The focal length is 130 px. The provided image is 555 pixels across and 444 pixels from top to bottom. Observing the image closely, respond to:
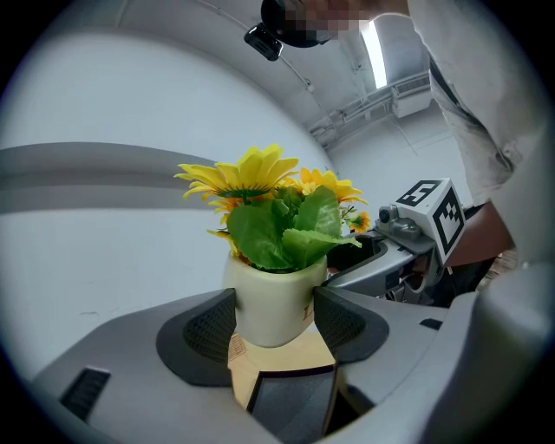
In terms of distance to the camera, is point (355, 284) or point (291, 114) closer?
point (355, 284)

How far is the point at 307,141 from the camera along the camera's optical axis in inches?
70.90

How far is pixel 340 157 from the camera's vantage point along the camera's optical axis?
8.962ft

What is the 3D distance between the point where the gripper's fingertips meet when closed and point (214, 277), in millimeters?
509

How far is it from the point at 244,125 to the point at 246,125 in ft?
0.106

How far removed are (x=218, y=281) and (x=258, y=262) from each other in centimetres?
53.5

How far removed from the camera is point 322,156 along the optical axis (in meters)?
2.229

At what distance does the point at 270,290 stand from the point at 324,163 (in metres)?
2.510

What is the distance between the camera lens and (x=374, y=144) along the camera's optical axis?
2.212 metres

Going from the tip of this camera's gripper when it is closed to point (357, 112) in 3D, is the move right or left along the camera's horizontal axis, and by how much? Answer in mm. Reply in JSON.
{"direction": "right", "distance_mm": 1576}

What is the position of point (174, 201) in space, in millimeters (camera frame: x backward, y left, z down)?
(-455, 420, -86)

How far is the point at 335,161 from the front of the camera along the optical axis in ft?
9.215

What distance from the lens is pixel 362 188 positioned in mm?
2456

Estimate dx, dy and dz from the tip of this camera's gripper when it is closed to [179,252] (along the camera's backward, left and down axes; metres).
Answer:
(-0.316, 0.378, 0.062)

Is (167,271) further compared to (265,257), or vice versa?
(167,271)

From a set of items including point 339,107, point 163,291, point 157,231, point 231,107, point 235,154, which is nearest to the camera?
point 163,291

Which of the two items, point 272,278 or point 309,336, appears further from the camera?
point 309,336

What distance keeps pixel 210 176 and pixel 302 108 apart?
2.505 m

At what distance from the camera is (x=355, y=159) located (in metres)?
2.514

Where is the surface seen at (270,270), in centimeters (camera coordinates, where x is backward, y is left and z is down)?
(-8.7, 0.4, 3.4)

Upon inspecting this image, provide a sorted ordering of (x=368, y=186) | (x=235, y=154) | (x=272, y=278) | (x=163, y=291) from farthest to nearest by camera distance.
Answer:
(x=368, y=186) → (x=235, y=154) → (x=163, y=291) → (x=272, y=278)

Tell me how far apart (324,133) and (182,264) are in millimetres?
3148

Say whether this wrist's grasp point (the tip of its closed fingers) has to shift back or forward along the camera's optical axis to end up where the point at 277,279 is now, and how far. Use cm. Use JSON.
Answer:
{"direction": "back", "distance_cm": 3.2}

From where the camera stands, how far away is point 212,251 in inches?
20.79

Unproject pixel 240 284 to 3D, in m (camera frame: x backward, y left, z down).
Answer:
(-0.086, 0.026, 0.044)

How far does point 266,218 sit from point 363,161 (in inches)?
129.32

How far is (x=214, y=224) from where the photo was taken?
0.569 metres
